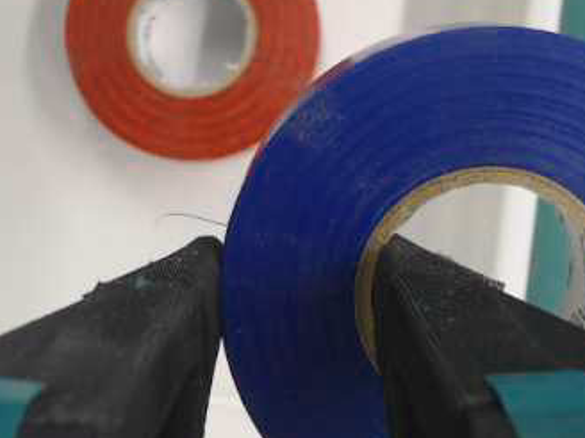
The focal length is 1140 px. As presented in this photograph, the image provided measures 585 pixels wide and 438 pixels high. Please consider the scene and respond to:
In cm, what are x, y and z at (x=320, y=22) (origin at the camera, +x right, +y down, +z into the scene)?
(0.8, -5.6, 32.5)

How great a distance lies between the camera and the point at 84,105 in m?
0.348

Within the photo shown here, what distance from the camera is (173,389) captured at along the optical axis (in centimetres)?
11.4

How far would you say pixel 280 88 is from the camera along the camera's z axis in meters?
0.326

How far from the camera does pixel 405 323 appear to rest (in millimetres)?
123

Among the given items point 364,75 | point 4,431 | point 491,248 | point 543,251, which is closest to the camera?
point 4,431

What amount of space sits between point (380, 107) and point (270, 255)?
24mm

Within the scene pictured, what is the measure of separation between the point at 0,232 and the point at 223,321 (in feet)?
0.704

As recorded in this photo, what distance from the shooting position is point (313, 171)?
0.484ft

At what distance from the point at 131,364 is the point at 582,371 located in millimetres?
40

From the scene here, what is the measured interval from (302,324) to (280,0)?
18.9 cm

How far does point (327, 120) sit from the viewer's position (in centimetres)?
14.6

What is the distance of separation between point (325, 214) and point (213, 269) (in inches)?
0.65

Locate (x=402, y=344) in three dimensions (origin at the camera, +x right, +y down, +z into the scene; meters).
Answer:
(0.012, 0.014, 0.126)

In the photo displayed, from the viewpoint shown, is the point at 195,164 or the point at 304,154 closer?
the point at 304,154

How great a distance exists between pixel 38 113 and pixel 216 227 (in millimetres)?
65

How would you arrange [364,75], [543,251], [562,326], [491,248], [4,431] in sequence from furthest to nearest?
[543,251], [491,248], [364,75], [562,326], [4,431]

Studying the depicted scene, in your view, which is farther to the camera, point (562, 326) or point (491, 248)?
point (491, 248)

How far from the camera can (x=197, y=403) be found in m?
0.136

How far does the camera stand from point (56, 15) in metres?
0.348

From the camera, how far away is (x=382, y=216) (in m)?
0.149

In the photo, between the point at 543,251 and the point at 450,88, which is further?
the point at 543,251

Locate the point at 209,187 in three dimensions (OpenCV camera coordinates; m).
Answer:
(-0.025, -0.010, 0.347)
